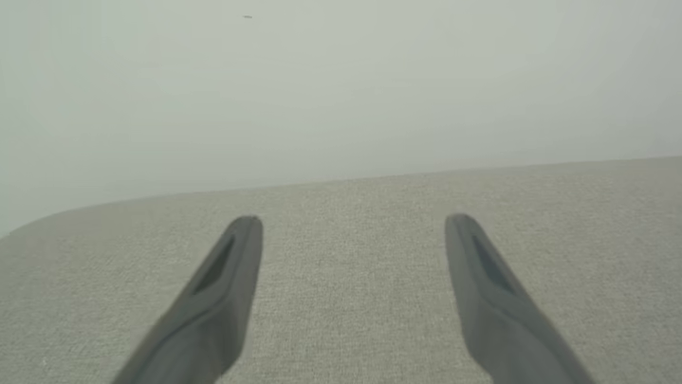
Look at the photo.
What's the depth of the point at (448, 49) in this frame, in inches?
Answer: 24 in
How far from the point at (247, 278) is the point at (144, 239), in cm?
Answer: 37 cm
